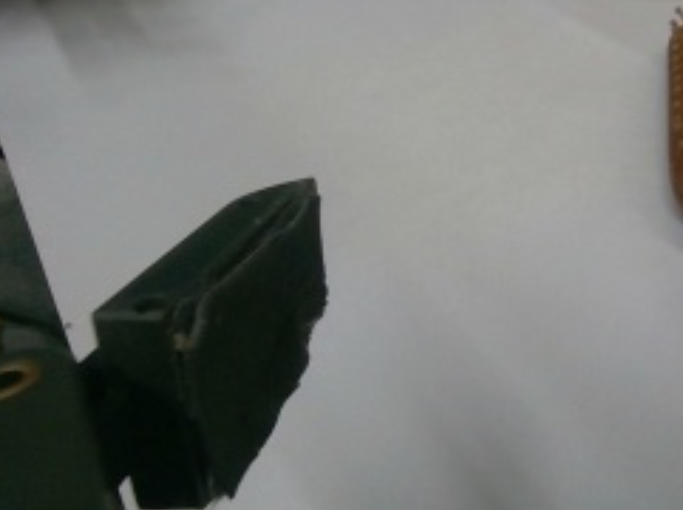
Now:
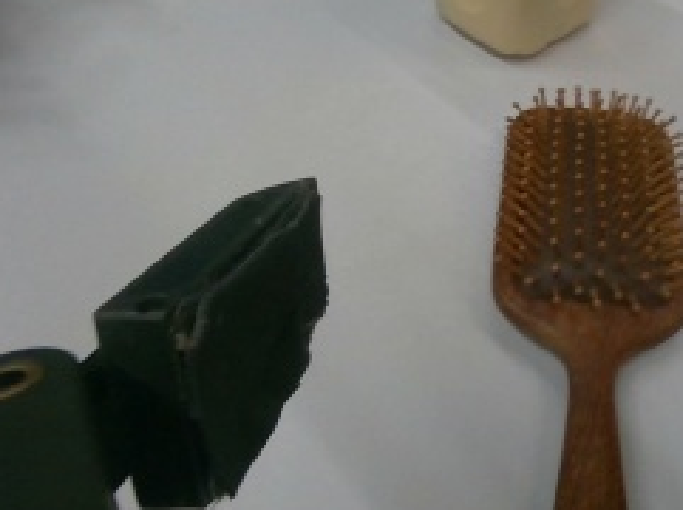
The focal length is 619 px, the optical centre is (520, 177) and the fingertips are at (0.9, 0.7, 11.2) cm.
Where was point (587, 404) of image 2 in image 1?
out of view
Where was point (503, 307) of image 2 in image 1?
out of view
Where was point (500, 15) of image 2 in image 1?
out of view
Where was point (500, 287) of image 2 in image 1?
[682, 182]
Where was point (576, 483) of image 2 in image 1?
out of view
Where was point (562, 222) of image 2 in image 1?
out of view
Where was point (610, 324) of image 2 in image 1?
out of view
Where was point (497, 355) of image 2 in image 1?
[682, 262]
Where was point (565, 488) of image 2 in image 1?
out of view
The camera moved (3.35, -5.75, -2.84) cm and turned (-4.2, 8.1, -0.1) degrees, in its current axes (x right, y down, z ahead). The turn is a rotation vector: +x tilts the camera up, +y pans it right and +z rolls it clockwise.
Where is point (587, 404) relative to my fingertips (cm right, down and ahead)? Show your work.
Same point in image 1: out of view, so can't triangulate
Estimated depth: about 21.5 cm
Right of the camera = (x - centre x) * depth / focal length = (587 - 520) * 21.5 / 619 = 2.3 cm
Down from the camera = (y - centre y) * depth / focal length = (404 - 177) * 21.5 / 619 = 7.9 cm
From the fingertips = (right, down, depth) - fingertips = (2.3, 7.9, 21.5) - (0.9, 0.7, 11.2) = (1.4, 7.2, 10.3) cm
If I closed now, would that point be between the fingertips? no
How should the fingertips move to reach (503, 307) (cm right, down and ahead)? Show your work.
Same point in image 1: out of view, so can't triangulate
Estimated depth: about 24.1 cm
Right of the camera = (x - centre x) * depth / focal length = (503 - 520) * 24.1 / 619 = -0.7 cm
Down from the camera = (y - centre y) * depth / focal length = (307 - 177) * 24.1 / 619 = 5.1 cm
From the fingertips = (right, down, depth) - fingertips = (-0.7, 5.1, 24.1) - (0.9, 0.7, 11.2) = (-1.6, 4.4, 12.9) cm
If I closed now, would that point be between the fingertips? no
